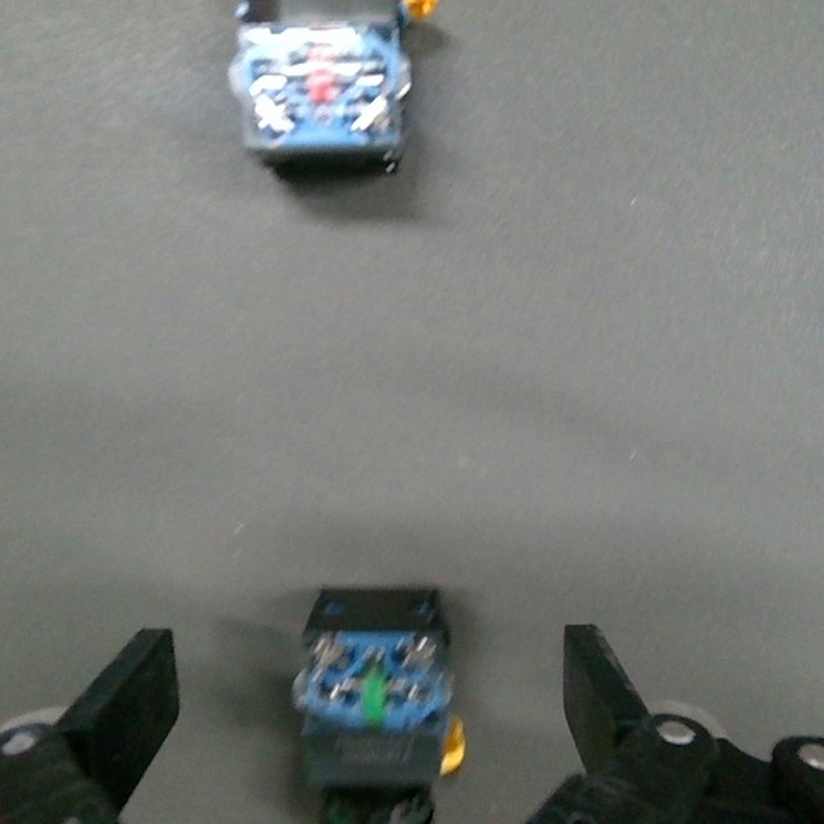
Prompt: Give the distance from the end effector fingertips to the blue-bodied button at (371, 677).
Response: 12 mm.

